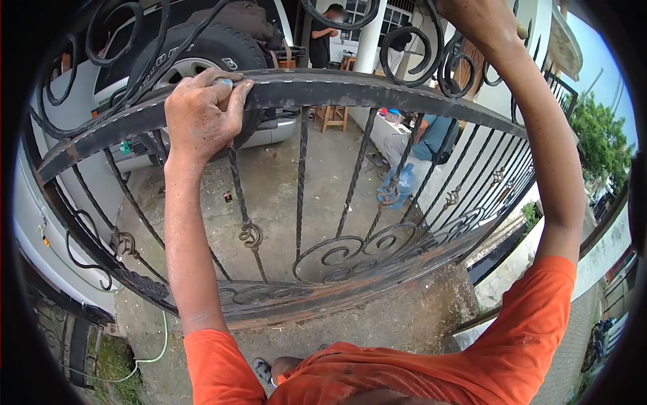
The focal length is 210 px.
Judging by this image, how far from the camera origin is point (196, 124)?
0.156 m

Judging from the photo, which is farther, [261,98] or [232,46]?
[232,46]

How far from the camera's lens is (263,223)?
156.6cm

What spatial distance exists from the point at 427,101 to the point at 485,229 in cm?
171.4

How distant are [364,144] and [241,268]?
1362 mm

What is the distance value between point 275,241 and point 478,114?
58.15 inches

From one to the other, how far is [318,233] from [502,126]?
58.25 inches

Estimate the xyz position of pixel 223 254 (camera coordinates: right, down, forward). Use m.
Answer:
(-0.800, 0.386, 1.362)

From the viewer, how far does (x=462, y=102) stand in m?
0.320

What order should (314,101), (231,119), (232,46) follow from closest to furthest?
(231,119), (314,101), (232,46)

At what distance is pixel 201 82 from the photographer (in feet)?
0.495

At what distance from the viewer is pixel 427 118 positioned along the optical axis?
1.460m

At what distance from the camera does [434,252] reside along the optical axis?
112.7 cm

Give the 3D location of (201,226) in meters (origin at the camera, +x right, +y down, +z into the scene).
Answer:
(-0.163, 0.029, 0.222)

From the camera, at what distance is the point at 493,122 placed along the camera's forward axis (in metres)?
0.389

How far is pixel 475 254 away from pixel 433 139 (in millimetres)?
1383

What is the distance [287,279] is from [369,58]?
10.079 ft

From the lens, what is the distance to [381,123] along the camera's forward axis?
7.821 ft

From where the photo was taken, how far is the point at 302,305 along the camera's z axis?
3.171 ft

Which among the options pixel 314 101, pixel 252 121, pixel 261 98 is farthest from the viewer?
pixel 252 121

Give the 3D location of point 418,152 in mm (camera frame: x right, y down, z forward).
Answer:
(787, -448, 1688)

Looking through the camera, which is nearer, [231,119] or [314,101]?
[231,119]

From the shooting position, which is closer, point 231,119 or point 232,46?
point 231,119
